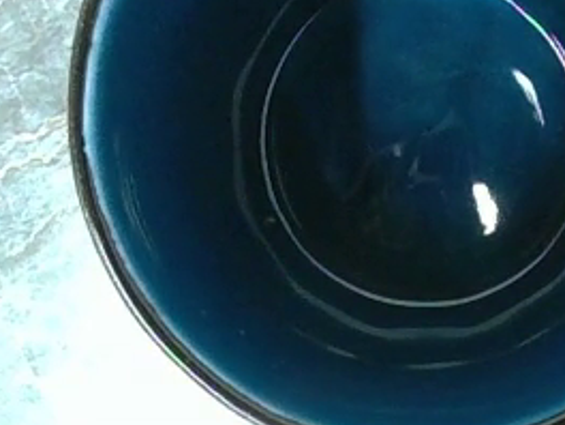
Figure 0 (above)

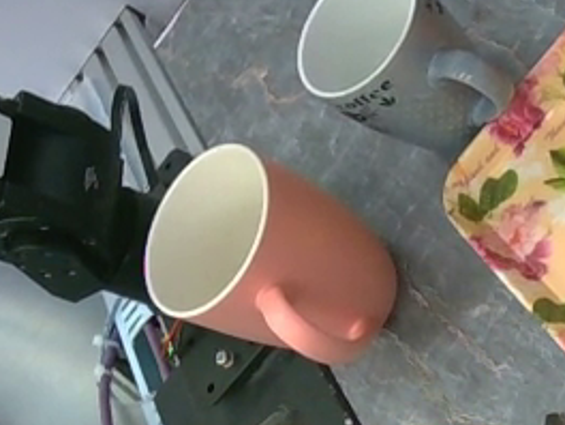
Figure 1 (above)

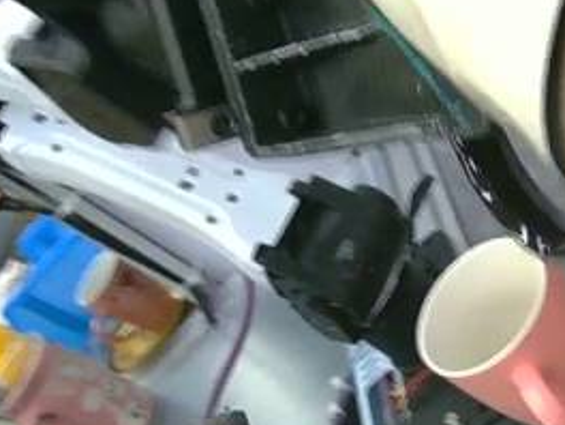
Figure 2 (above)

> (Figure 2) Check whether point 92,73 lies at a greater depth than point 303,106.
Yes.
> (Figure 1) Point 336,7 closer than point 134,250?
Yes.
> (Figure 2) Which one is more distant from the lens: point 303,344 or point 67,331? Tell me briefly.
Looks like point 67,331.
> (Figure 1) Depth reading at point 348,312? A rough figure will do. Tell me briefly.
388 millimetres from the camera.
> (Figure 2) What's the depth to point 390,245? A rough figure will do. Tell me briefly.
Around 521 millimetres.
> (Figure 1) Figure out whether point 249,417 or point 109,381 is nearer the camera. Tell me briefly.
point 249,417
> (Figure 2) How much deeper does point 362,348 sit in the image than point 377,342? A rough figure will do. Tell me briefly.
103 millimetres more distance.
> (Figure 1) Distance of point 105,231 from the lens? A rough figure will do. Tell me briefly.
Estimated at 467 millimetres.
